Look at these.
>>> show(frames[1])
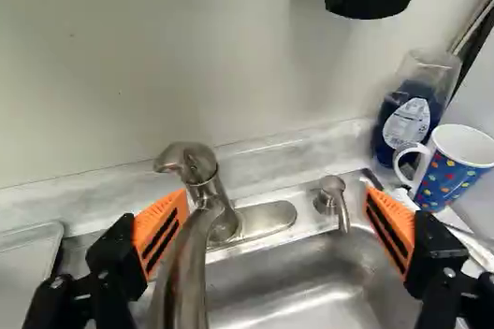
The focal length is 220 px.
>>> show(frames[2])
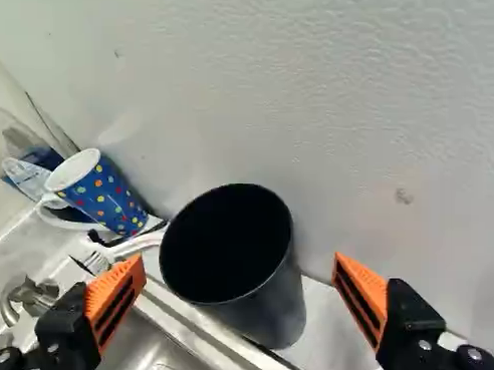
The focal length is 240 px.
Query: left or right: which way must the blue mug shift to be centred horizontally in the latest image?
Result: right
